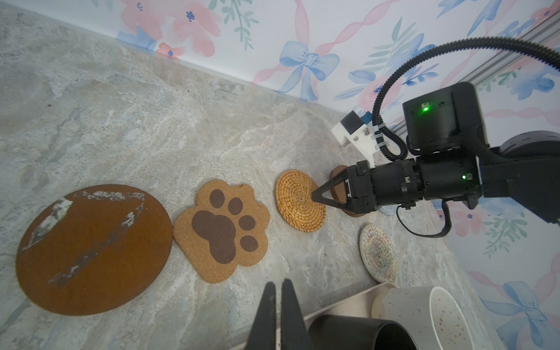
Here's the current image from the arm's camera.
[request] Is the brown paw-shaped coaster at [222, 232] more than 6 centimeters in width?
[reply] yep
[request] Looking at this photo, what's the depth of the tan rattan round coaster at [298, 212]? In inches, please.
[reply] Looks like 13 inches.
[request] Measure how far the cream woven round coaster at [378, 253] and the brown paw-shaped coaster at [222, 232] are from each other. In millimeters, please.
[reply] That's roughly 309 millimeters.
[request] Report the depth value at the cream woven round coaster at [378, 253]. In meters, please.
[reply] Maybe 0.38 meters.
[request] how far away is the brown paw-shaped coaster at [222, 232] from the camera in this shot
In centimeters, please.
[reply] Depth: 24 centimeters.
